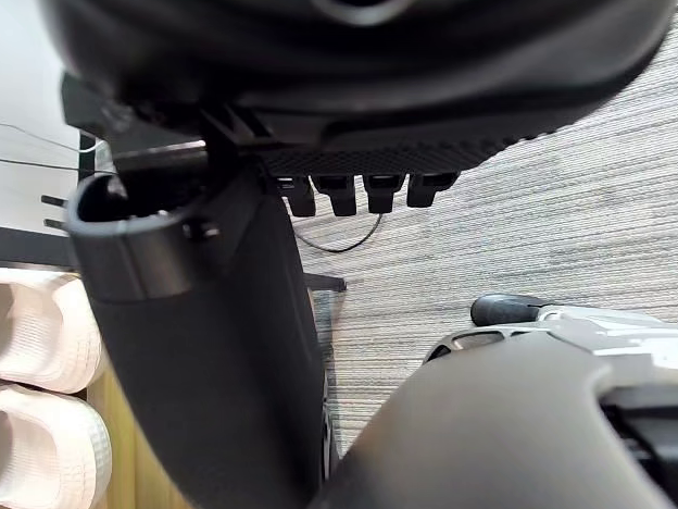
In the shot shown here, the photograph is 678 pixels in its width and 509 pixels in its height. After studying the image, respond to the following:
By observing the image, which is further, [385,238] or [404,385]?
[385,238]

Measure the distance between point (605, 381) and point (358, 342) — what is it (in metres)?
0.597

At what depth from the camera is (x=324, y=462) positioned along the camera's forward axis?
6.8cm

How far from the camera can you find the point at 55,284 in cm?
24.3

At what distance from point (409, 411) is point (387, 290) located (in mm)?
563

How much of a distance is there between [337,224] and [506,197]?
322 millimetres

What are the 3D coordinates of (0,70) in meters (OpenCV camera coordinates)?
(-0.969, -0.528, 0.927)

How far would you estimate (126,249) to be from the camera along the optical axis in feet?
0.139

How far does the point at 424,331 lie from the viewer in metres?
0.584

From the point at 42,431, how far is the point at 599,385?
1.051 ft

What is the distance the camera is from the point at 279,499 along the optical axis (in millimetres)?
63

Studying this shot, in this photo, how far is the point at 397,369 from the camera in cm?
59.9

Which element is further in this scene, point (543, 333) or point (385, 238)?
point (385, 238)

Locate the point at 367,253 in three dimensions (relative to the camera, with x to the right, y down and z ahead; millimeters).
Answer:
(58, 0, 651)

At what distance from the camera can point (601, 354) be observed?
0.072 metres

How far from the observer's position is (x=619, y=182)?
0.480 metres

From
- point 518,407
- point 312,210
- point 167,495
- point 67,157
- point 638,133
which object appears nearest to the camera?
point 518,407

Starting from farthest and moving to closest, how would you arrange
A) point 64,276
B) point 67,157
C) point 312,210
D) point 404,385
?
point 67,157 > point 64,276 > point 312,210 > point 404,385

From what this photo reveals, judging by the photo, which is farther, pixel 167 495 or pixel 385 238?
pixel 385 238

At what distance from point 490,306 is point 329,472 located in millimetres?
527

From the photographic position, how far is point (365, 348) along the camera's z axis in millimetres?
631

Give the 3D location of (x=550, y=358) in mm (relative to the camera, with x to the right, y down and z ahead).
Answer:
(47, 23, 71)

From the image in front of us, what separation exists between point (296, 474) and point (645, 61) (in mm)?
88
